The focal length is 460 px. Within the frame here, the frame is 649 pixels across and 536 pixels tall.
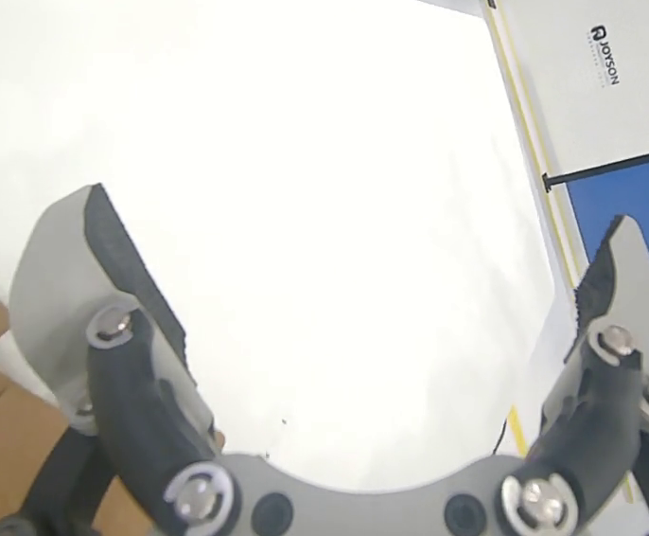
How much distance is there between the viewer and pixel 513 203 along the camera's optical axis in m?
0.79

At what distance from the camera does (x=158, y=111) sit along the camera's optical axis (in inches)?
10.83

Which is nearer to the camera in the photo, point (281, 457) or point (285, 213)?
point (281, 457)

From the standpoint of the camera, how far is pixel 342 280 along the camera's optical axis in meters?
0.40

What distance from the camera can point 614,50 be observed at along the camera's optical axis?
8.292 feet

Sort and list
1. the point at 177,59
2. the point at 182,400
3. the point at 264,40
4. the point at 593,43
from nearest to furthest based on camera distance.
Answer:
the point at 182,400 → the point at 177,59 → the point at 264,40 → the point at 593,43

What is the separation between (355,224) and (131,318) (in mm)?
340

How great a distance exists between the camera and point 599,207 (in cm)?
298.0

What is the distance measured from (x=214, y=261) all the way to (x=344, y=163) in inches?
6.86

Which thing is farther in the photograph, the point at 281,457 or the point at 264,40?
the point at 264,40

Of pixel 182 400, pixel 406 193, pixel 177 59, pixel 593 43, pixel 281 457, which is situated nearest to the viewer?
pixel 182 400

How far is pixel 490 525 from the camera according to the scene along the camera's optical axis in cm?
5.9

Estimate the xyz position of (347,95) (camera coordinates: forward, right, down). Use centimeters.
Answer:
(43.0, 2.2, -17.0)

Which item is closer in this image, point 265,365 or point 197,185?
point 197,185

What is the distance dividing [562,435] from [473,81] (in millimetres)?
764

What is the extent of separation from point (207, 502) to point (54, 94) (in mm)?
239

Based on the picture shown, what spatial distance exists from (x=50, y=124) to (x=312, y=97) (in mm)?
218

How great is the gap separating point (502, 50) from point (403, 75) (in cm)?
289.5

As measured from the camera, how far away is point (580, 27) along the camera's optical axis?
2.61m

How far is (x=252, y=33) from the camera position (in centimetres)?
33.9

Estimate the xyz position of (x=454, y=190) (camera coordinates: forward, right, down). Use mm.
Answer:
(602, 178, -104)

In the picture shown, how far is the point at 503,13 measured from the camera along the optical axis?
2899 mm

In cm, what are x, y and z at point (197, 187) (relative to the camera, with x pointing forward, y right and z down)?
(29.2, -8.1, -5.1)
